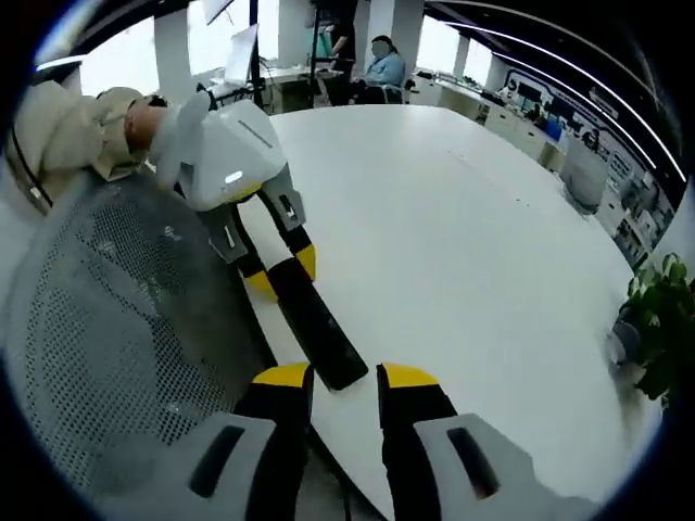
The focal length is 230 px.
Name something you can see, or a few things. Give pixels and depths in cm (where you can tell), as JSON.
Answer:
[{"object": "long white meeting table", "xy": [456, 249], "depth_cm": 31.2}, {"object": "seated person", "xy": [381, 64]}]

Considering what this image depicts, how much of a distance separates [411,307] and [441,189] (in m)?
0.275

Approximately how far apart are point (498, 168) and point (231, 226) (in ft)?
2.298

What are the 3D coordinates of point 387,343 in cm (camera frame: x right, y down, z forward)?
(4.3, 8.6, 22.4)

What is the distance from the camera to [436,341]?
0.226 meters

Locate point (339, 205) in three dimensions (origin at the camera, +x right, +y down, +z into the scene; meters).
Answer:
(-0.010, -0.087, 0.353)

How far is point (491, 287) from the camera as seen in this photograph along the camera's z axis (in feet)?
0.896

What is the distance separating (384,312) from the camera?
24.7 centimetres

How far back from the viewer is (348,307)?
0.248 metres

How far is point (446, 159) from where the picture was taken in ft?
1.660

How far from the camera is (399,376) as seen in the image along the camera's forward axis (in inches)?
3.43

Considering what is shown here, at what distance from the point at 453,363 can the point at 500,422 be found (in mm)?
101

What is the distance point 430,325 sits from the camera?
0.781ft

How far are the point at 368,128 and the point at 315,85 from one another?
1844mm

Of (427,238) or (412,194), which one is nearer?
(427,238)

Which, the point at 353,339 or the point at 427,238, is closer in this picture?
the point at 353,339

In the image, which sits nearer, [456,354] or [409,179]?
[456,354]

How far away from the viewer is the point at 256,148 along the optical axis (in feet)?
0.373
